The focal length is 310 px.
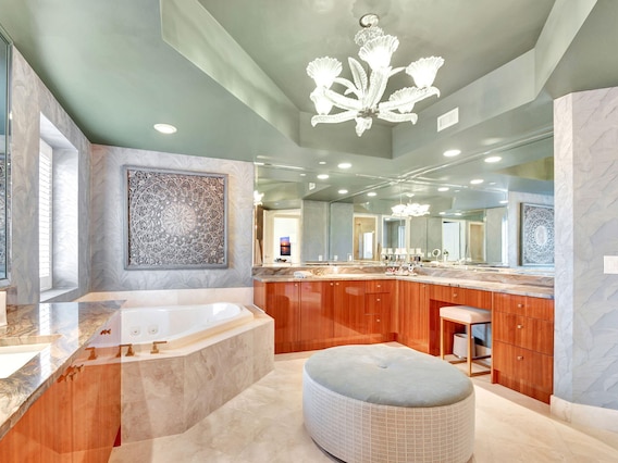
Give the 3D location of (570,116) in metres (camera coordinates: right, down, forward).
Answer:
(1.83, -0.81, 2.29)

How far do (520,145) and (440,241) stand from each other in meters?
1.53

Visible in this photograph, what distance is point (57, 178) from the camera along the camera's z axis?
2.65 metres

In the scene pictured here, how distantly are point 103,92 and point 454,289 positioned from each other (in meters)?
3.42

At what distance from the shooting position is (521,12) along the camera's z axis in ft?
6.51

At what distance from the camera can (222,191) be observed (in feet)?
12.0

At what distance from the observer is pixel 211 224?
11.8 feet

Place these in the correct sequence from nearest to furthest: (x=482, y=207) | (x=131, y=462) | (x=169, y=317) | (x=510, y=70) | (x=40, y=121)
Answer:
(x=131, y=462) < (x=40, y=121) < (x=510, y=70) < (x=169, y=317) < (x=482, y=207)

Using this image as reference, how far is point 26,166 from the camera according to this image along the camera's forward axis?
1748 millimetres

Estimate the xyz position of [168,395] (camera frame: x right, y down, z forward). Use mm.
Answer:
(-889, 1030, 1920)

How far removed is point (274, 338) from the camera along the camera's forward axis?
3.33 metres

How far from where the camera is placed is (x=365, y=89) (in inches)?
82.0

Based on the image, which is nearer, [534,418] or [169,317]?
[534,418]

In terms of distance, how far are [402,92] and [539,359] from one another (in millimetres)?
2252

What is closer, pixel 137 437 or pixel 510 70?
pixel 137 437

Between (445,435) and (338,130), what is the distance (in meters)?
2.82

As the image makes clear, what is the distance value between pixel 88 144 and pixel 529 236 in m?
4.41

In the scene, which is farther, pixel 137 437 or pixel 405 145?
pixel 405 145

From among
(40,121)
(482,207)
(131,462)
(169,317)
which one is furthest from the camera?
(482,207)

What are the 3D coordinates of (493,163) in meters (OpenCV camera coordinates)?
(1.99, -0.74, 3.48)

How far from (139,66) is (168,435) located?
7.35 ft

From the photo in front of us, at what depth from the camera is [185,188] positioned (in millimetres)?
3480

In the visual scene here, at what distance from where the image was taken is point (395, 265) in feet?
14.7
